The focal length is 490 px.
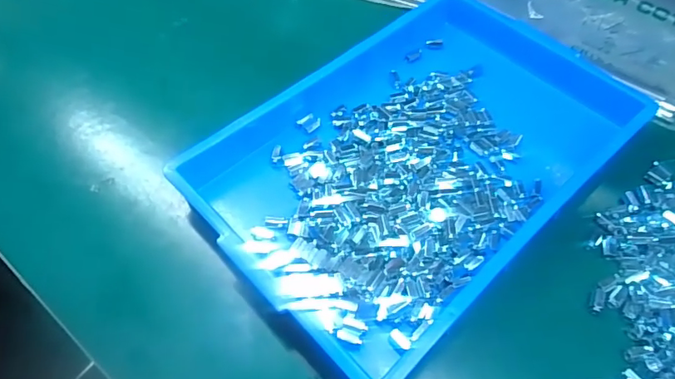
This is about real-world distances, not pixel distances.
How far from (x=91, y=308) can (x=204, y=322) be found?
0.099 metres

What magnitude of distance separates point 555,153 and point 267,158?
0.300 meters

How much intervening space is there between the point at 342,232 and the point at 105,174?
0.261m

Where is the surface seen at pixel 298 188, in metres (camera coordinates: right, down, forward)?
(-0.039, -0.001, 0.497)

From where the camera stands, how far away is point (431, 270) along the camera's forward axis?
433mm

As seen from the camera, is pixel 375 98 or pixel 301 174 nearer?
pixel 301 174

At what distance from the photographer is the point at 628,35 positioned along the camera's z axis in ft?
1.675

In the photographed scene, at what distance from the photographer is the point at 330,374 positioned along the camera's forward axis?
405 mm

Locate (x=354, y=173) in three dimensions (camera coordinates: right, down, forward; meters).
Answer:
(0.018, -0.016, 0.498)

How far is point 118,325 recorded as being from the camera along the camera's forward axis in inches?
17.04

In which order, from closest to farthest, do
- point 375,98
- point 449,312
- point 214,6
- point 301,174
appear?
point 449,312, point 301,174, point 375,98, point 214,6

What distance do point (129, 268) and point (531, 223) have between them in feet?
1.203

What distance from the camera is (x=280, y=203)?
48.8 centimetres

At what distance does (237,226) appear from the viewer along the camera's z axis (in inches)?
18.61

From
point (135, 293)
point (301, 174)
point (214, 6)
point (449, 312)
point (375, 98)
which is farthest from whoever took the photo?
point (214, 6)

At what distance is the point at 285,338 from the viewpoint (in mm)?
419

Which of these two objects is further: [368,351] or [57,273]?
[57,273]

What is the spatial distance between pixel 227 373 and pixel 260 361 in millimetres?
28

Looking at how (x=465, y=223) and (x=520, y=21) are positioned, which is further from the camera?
(x=520, y=21)

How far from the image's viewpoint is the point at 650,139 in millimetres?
539

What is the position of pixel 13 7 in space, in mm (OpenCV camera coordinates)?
(-455, -257, 719)

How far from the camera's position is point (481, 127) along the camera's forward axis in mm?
529

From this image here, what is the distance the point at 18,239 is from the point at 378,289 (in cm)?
34.1
